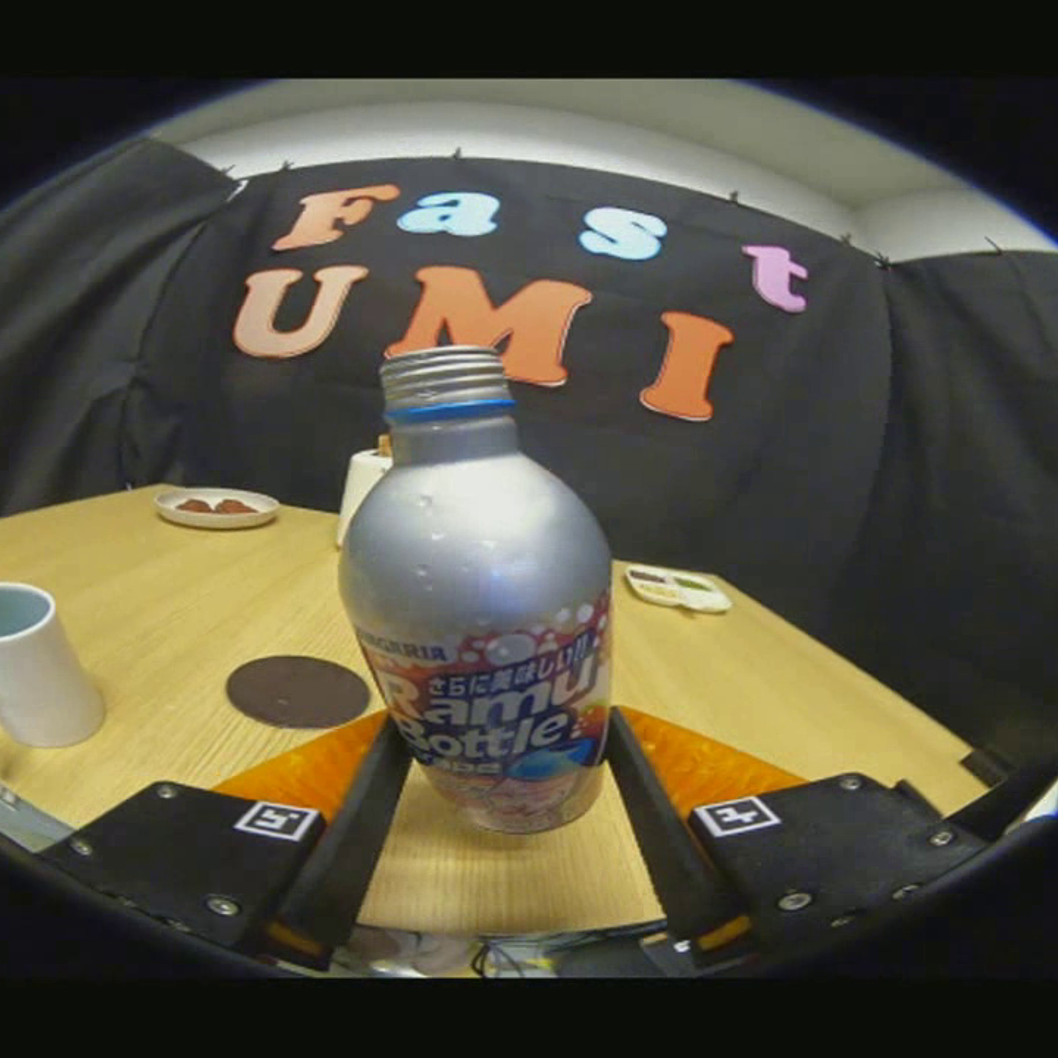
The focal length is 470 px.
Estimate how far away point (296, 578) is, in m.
0.464
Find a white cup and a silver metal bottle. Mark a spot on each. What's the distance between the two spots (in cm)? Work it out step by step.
White cup: at (371, 465), depth ≈ 65.2 cm
Silver metal bottle: at (475, 548), depth ≈ 9.2 cm
Gap in the image plane ≈ 20.8 cm
Depth gap = 65.2 − 9.2 = 56.0 cm
Straight-line distance = √(gap in the image plane² + depth gap²) = √(20.8² + 56.0²) = 59.7 cm
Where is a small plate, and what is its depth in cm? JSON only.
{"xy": [207, 519], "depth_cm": 56.8}
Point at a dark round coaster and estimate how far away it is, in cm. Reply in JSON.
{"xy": [293, 692], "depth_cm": 25.5}
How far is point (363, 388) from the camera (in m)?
0.846
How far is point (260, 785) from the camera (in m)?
0.090
